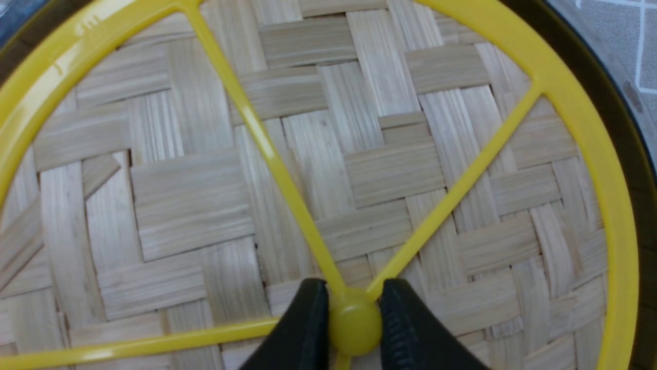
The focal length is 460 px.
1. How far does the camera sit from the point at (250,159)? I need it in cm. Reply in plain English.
Somewhere near 12.6 cm.
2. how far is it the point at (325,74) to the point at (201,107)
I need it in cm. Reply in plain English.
Around 3.6 cm, point to point.
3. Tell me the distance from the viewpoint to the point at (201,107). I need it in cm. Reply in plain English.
Roughly 12.6 cm from the viewpoint.
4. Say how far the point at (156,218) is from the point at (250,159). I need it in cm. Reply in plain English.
Roughly 2.9 cm in a straight line.
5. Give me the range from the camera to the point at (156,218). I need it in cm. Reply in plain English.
Estimated at 12.2 cm.
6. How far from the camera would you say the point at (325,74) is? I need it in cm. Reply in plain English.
Roughly 13.3 cm from the viewpoint.
